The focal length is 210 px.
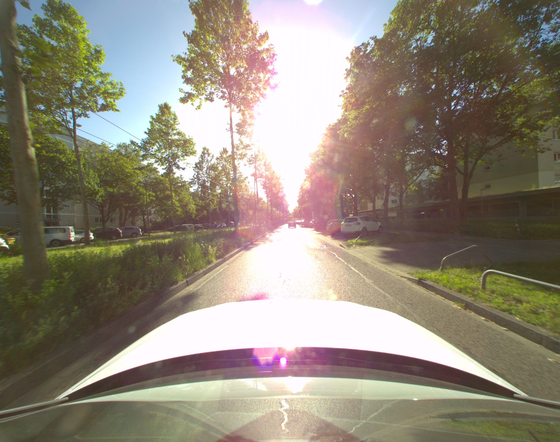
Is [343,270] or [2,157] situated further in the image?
[2,157]

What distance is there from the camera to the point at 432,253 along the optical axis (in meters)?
7.91

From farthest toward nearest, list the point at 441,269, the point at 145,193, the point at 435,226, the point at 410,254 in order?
1. the point at 145,193
2. the point at 435,226
3. the point at 410,254
4. the point at 441,269

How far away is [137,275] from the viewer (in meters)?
4.24

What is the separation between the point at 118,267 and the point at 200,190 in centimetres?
3708

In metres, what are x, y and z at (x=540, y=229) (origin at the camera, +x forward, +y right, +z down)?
(10.82, 13.27, 0.52)

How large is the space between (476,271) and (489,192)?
38.2m

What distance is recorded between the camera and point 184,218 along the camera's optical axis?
2769 inches

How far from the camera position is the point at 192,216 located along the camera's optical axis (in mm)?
73191

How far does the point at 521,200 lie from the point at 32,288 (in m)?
40.1

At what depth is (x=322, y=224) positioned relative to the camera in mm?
29185

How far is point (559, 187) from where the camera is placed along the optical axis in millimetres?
20772

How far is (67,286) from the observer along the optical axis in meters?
3.35

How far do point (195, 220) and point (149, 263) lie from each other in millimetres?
79454

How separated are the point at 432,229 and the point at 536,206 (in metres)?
21.9

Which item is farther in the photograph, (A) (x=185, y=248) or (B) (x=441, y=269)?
(A) (x=185, y=248)

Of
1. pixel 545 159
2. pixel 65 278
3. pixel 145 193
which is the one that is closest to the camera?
pixel 65 278

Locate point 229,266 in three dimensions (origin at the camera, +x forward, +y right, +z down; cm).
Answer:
(716, -187, 159)

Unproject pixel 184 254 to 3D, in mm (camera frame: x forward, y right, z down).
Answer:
(6643, -3158, 1078)

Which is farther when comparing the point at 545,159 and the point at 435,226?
the point at 545,159

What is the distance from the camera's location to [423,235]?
12477mm

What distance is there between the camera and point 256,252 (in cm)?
1025

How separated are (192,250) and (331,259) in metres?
5.02
